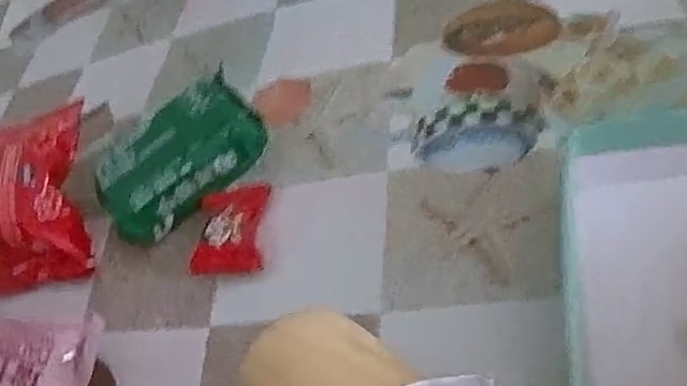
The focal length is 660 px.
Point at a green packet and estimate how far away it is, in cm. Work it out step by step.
Pixel: (183, 156)
Opposite edges: (106, 215), (250, 104)
Size in pixels = sqrt((250 - 106)^2 + (215 - 104)^2) = 182 px
Actual size: about 7.6 cm
Depth = focal length * actual size / size in pixels = 660 * 7.6 / 182 = 27.6 cm
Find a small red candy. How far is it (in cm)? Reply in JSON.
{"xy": [231, 231], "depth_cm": 24.6}
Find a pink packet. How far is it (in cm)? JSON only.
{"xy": [16, 381], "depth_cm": 21.7}
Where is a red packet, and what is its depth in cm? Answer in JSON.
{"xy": [32, 220], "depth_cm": 26.6}
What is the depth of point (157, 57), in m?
0.358
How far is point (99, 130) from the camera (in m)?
0.336
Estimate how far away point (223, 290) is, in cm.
25.1
